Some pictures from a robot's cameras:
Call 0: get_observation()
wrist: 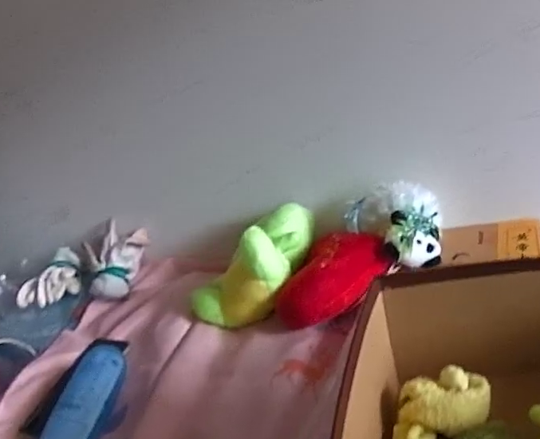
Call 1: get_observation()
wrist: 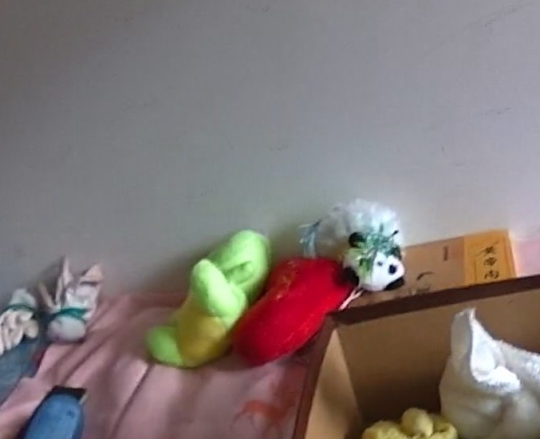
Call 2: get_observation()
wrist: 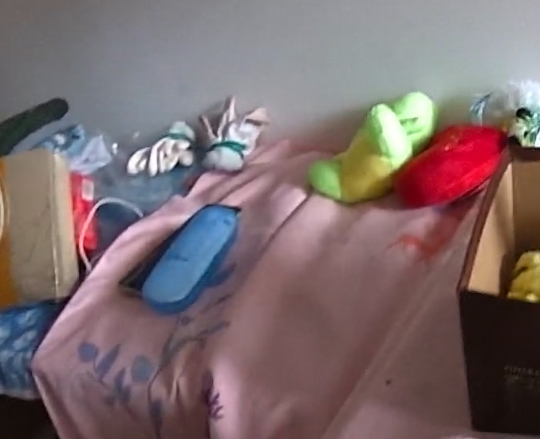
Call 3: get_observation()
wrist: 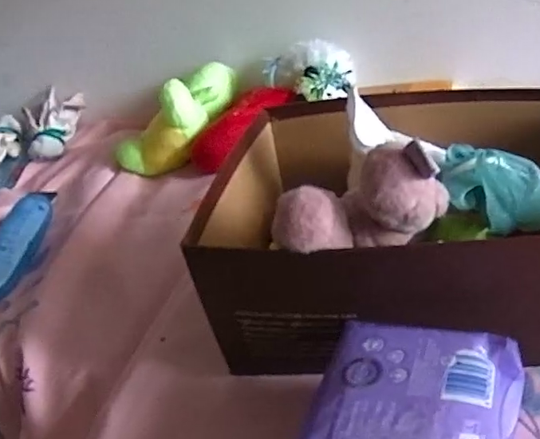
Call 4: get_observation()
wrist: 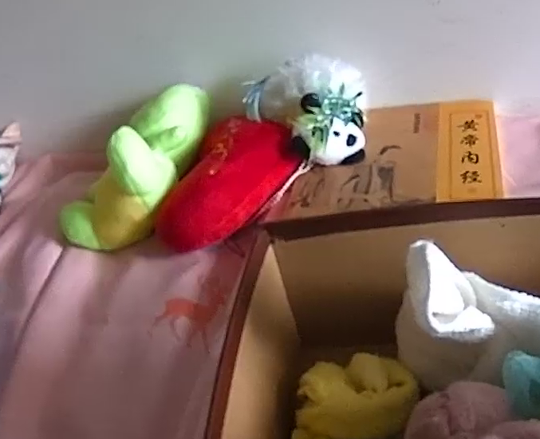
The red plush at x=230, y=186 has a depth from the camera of 50.1 cm.
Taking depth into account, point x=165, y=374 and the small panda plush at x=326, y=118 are 25.6 cm apart.
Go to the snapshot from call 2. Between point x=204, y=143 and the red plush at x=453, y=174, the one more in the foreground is the red plush at x=453, y=174.
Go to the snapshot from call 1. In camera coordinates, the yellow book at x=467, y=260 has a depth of 62.7 cm.
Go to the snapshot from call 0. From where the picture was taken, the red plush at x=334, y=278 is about 63.5 cm away.
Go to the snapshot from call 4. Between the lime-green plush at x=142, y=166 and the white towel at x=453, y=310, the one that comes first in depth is the white towel.
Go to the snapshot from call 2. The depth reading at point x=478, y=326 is 29.4 cm.
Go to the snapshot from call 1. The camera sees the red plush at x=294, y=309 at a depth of 59.7 cm.
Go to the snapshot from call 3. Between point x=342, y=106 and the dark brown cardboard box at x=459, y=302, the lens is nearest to the dark brown cardboard box at x=459, y=302.
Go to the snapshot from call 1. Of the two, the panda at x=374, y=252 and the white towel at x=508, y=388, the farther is the panda.
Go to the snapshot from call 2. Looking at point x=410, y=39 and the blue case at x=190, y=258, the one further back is point x=410, y=39.
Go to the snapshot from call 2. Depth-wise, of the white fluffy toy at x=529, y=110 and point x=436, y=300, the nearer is point x=436, y=300.
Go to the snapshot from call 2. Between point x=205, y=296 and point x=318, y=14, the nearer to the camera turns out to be point x=205, y=296.
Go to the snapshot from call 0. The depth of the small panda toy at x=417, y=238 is 66.1 cm.
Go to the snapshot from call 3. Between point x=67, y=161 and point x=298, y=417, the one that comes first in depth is point x=298, y=417.
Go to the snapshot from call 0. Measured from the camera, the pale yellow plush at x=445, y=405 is 39.4 cm away.
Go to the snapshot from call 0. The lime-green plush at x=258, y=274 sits 64.8 cm from the camera.
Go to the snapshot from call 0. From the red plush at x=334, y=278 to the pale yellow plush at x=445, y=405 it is 25.7 cm.
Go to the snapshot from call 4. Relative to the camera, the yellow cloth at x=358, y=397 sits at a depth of 30.1 cm.
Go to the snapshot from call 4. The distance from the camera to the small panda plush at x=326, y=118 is 52.4 cm.
